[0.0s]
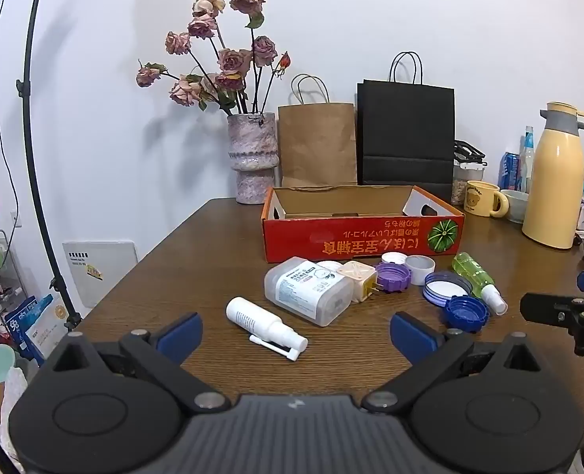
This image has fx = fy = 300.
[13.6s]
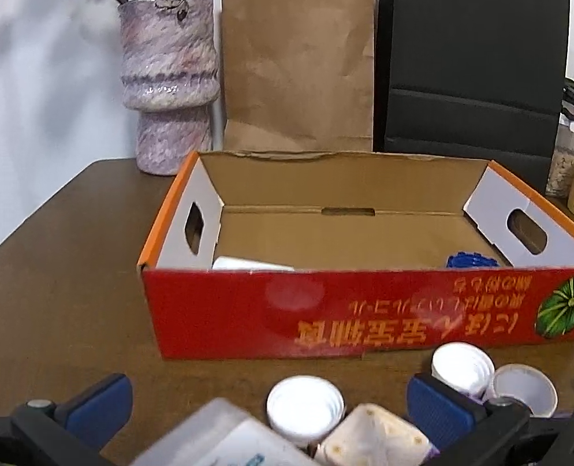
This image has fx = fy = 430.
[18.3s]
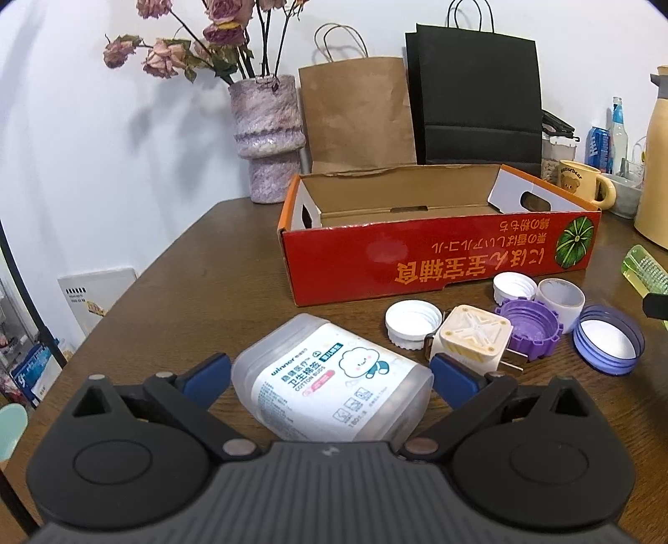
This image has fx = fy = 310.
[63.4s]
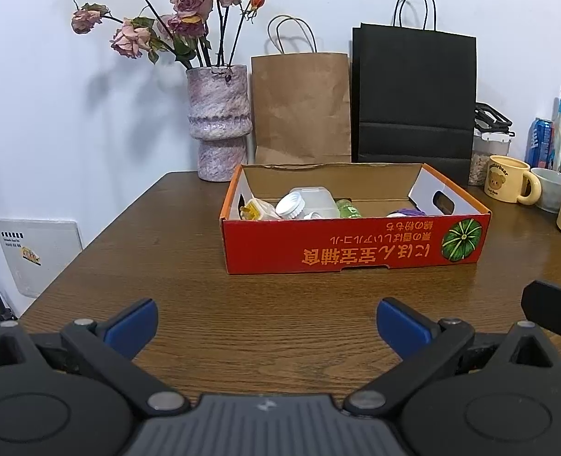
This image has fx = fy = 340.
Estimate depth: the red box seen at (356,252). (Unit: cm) It's 38.9 centimetres away.
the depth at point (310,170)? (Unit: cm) Somewhere near 58.0 centimetres.
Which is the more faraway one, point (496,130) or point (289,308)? The more distant is point (496,130).
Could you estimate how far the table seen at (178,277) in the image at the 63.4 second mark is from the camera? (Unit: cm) It's 39.6 centimetres away.
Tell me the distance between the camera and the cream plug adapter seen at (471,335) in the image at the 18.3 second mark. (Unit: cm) 16.9 centimetres or so.
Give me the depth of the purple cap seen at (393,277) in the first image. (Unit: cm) Somewhere near 37.0 centimetres.
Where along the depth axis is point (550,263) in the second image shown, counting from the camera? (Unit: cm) I'd estimate 32.4 centimetres.
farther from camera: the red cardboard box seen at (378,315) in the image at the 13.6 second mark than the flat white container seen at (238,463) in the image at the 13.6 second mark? yes
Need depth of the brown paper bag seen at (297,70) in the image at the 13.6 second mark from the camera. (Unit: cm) The camera is 55.0 centimetres from the brown paper bag seen at (297,70) in the image at the 13.6 second mark.
